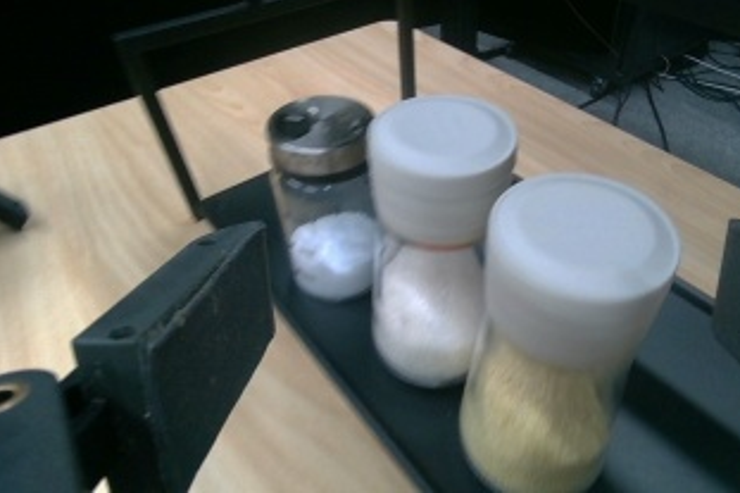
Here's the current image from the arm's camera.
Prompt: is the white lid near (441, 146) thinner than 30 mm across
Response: No

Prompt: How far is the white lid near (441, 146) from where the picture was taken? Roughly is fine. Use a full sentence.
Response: Along the camera's viewing axis, the white lid near (441, 146) is 16 cm out.

